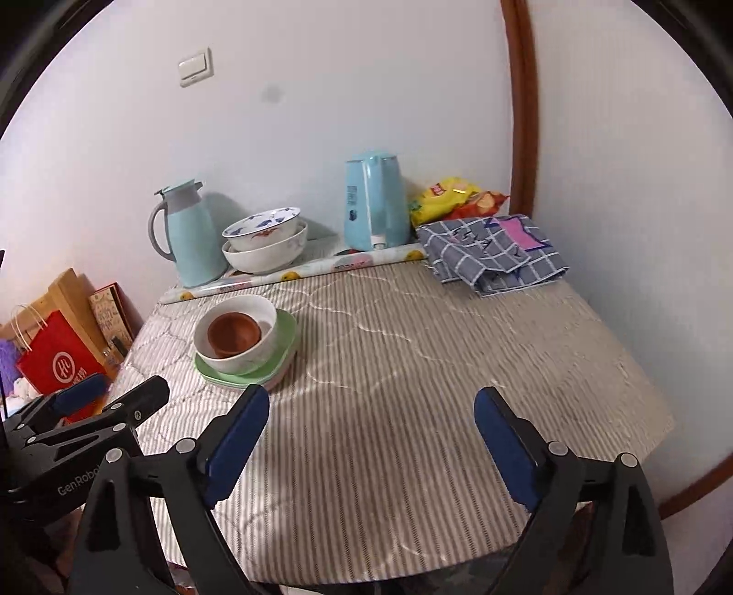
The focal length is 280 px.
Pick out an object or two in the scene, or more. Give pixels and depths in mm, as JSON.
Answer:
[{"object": "white bowl", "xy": [238, 353], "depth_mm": 323}, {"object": "striped table", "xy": [435, 366], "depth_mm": 352}]

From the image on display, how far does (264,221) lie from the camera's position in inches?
24.65

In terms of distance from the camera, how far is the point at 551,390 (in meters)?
0.298

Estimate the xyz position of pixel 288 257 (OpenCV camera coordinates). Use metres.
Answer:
(-0.167, -0.108, 0.537)

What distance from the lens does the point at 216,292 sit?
1.732 ft

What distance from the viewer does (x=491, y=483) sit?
227 millimetres

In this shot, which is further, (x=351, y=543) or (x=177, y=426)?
(x=177, y=426)

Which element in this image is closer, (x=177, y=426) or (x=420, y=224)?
(x=177, y=426)

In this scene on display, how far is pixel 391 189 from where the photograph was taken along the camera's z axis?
52.3cm

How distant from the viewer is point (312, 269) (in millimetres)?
536

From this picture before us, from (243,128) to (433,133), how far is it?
0.459 m

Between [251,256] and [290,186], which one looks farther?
[290,186]

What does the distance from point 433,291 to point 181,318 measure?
499 millimetres

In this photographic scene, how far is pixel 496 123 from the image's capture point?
1.899 feet

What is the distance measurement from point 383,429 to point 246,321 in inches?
8.83

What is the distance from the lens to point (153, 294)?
0.692 metres

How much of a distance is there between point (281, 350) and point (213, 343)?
91 mm

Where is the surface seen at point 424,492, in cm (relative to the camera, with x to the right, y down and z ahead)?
(5.1, 17.6, 23.0)
